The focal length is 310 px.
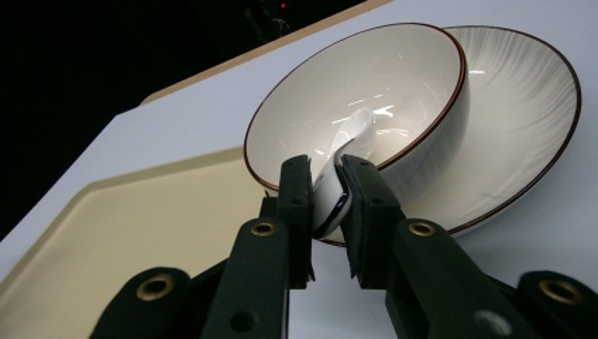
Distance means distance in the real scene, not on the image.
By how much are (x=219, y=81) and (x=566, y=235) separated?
0.456 meters

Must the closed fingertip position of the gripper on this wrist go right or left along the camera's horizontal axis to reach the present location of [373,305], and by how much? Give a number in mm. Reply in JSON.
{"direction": "right", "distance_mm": 28}

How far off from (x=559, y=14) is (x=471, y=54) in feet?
0.274

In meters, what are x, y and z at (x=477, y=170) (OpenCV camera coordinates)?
(0.097, 0.001, 0.166)

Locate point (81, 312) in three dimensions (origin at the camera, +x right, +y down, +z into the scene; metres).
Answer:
(-0.190, 0.126, 0.266)

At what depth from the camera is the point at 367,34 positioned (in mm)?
178

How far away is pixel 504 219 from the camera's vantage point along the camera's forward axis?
0.495ft

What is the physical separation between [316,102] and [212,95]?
30.6cm

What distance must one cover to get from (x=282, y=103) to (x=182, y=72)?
135.9 cm

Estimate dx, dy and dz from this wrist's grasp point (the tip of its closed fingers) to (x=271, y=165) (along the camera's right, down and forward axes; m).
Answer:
(-0.023, -0.008, 0.051)

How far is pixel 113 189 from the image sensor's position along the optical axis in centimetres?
40.4

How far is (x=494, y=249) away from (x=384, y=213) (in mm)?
103

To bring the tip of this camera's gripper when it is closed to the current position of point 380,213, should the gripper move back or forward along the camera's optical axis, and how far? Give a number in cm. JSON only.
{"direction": "back", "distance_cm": 3.8}

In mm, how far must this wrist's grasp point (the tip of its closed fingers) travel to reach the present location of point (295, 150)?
74

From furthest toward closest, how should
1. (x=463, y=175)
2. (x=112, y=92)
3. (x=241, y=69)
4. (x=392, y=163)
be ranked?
(x=112, y=92), (x=241, y=69), (x=463, y=175), (x=392, y=163)

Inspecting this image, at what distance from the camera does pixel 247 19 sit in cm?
152.8

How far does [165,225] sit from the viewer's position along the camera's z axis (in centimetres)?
28.8

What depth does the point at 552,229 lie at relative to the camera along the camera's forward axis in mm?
138

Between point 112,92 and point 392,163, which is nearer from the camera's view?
point 392,163

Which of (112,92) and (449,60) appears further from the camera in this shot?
(112,92)

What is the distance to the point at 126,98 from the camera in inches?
46.45

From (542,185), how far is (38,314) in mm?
424

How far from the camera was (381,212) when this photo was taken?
75mm

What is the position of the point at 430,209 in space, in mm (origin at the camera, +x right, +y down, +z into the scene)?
(72, 22, 166)

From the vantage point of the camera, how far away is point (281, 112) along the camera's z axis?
0.614 ft

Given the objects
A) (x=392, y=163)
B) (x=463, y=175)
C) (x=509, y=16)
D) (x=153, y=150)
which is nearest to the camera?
(x=392, y=163)

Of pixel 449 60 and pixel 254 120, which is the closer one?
pixel 449 60
